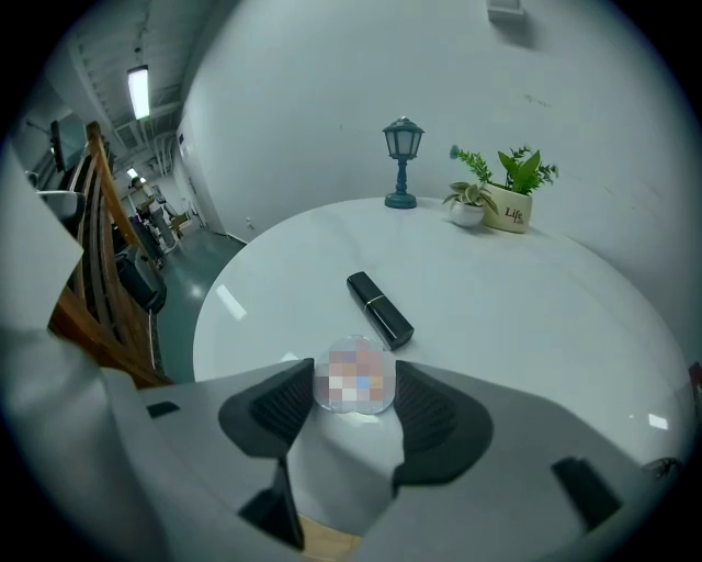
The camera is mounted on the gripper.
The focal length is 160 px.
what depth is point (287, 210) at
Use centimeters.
That's 95.4 centimeters.
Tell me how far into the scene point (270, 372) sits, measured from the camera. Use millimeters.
84 millimeters, roughly.
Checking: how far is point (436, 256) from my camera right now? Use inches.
Around 8.1 inches.
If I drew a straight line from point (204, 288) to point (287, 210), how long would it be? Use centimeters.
roughly 133.5 centimeters
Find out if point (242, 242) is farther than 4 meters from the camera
no
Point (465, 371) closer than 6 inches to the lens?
yes
